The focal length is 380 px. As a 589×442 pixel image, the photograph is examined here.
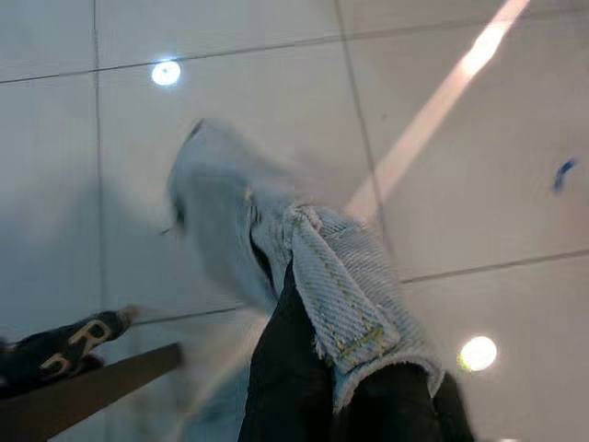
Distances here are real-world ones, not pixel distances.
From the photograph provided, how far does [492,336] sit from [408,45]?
665 millimetres

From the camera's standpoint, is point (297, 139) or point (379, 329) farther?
point (297, 139)

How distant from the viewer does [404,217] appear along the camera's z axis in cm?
79.6

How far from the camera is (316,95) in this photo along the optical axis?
0.84 m

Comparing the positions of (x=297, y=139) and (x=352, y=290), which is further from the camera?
(x=297, y=139)

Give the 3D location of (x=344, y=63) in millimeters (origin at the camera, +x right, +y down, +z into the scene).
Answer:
(109, -358, 861)

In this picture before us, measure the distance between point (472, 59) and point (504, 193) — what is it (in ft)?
1.07

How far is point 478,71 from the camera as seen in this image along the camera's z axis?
865 millimetres

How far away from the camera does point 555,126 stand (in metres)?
0.84

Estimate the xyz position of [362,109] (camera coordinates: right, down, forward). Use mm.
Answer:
(145, -247, 840)

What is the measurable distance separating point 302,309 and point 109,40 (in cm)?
102.5

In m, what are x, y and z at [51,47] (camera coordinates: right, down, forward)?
(-0.579, -0.406, 0.882)

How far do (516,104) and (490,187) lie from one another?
0.689ft

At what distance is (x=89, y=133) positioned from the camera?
83.5 centimetres

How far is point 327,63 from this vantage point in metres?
0.86

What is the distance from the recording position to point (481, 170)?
82.1cm

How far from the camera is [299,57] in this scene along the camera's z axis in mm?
863

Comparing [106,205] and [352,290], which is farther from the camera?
[106,205]

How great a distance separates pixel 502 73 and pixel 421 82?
0.642 ft

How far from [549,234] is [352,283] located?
2.944ft

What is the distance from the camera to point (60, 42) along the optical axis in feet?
2.90
